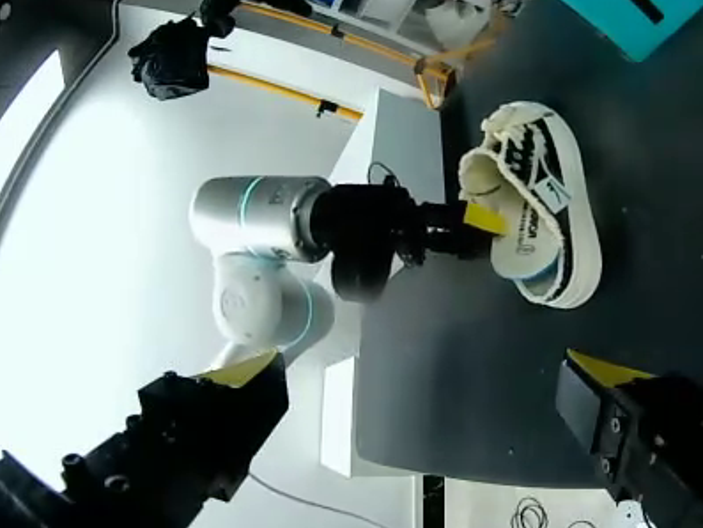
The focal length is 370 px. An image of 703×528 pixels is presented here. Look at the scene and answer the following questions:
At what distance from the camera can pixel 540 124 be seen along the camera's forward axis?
0.338m

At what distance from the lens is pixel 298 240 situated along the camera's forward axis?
1.271 ft

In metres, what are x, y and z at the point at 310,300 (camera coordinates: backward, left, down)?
(-0.478, 0.053, 0.046)

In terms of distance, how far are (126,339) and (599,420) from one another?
1770 millimetres

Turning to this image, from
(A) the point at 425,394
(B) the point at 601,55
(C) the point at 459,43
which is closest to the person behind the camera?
(B) the point at 601,55

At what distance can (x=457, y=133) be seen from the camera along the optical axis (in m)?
0.622

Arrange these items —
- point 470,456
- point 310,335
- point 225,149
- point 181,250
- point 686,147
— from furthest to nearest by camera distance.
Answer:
point 225,149 > point 181,250 > point 310,335 > point 470,456 > point 686,147

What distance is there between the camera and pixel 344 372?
54.05 inches

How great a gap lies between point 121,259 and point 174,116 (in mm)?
860

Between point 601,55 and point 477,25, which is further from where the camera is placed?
point 477,25

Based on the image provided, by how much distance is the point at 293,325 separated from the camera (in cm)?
45.3

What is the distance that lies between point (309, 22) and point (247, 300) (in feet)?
6.757

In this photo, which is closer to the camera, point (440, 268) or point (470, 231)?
point (470, 231)

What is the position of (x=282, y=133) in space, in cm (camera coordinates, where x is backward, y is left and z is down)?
(-201.6, 41.4, -72.4)

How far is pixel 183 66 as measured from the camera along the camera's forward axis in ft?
4.305

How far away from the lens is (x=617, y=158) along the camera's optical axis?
0.908 ft

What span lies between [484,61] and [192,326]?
1.518 m

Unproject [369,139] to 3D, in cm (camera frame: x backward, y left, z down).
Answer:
(-71.7, -3.0, -24.8)

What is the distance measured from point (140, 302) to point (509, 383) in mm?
1614

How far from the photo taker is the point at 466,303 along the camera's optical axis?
487 mm

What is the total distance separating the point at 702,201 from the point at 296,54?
229.4 cm

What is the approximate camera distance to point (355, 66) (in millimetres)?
2092

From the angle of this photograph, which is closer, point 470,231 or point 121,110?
point 470,231
